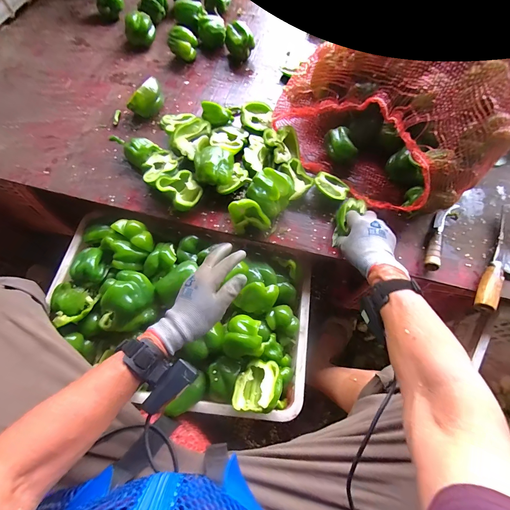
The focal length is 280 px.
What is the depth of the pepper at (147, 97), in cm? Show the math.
Edges: (157, 80), (132, 112)
Physical size ~ 9.5 cm
Apparent size = sqrt((157 - 132)**2 + (112 - 80)**2) = 41 px
Distance from the camera = focal length * physical size / apparent size = 280 * 9.5 / 41 = 64.9 cm
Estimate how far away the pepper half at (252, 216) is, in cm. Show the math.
Edges: (231, 220), (270, 220)
Physical size ~ 7.6 cm
Apparent size = 270 - 231 = 39 px
Distance from the camera = focal length * physical size / apparent size = 280 * 7.6 / 39 = 54.6 cm
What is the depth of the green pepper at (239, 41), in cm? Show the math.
Edges: (239, 20), (239, 62)
Physical size ~ 11.2 cm
Apparent size = 62 - 20 = 42 px
Distance from the camera = focal length * physical size / apparent size = 280 * 11.2 / 42 = 74.7 cm
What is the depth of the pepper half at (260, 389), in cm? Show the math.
Edges: (256, 359), (256, 413)
Physical size ~ 8.9 cm
Apparent size = 413 - 359 = 54 px
Distance from the camera = focal length * physical size / apparent size = 280 * 8.9 / 54 = 46.1 cm
